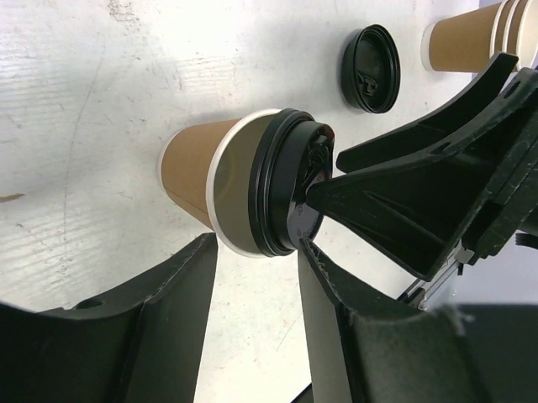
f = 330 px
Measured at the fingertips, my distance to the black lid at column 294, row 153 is 5 centimeters.
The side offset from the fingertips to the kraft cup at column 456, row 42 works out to 24 centimeters right.
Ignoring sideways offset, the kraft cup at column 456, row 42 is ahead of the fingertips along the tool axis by 35 centimeters.
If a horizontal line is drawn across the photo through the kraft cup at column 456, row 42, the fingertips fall below it.
